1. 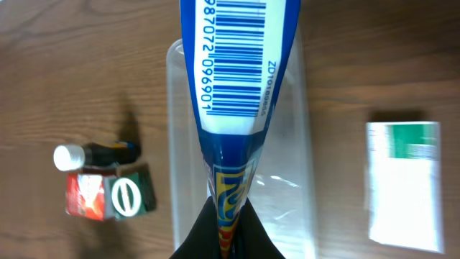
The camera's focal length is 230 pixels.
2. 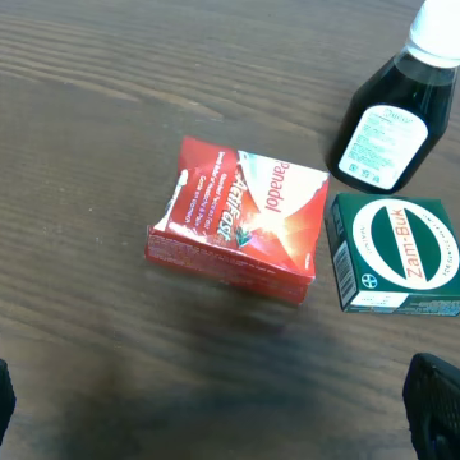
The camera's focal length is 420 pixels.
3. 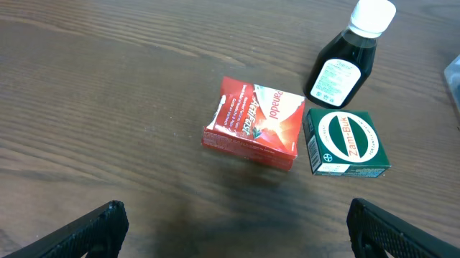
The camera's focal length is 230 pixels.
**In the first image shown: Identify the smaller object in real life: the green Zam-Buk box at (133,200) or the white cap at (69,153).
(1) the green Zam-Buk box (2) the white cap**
2

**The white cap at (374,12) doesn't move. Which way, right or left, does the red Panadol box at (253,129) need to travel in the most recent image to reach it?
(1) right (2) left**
1

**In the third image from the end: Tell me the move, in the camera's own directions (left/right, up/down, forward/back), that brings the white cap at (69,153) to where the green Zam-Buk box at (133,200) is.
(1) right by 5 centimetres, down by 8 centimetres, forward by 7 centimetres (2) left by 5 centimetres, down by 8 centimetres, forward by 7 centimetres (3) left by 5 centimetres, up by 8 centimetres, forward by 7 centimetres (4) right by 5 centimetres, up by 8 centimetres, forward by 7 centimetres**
1

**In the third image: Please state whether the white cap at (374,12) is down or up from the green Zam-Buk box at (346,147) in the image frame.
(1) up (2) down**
1

